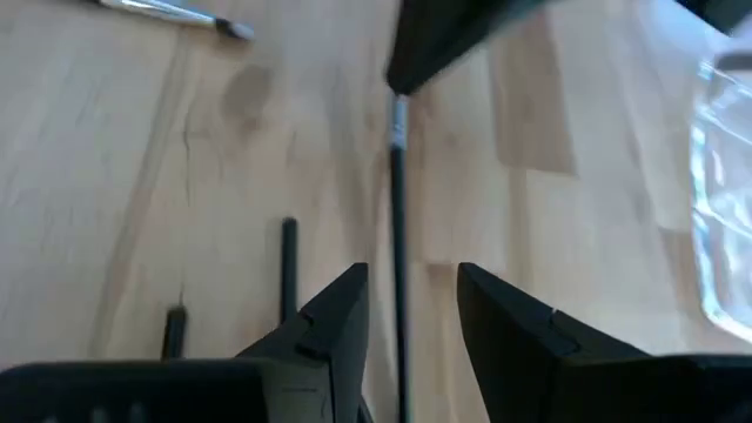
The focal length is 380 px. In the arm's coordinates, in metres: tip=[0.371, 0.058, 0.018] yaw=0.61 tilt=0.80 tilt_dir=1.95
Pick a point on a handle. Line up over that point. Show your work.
Handle: at (398, 236)
Spot straight below the gripper: (390, 297)
Offset right in the picture ≈ 0.003 m
Offset up in the picture ≈ 0.024 m
Picture right, in the arm's axes = (cos(yaw), sin(yaw)) = (cos(0.61), sin(0.61)) = (0.820, 0.573)
Picture up, in the arm's axes = (-sin(yaw), cos(yaw)) = (-0.573, 0.820)
Move = offset right × picture right + offset up × picture up = 0.003 × (0.820, 0.573) + 0.024 × (-0.573, 0.820) = (-0.011, 0.021) m
Goal = tip + move = (0.371, 0.058) + (-0.011, 0.021) = (0.360, 0.079) m
Length of the move = √((-0.011)² + 0.021²) = 0.024 m
Already lined up (within 0.02 m)? 0.024 ≥ 0.02, so no
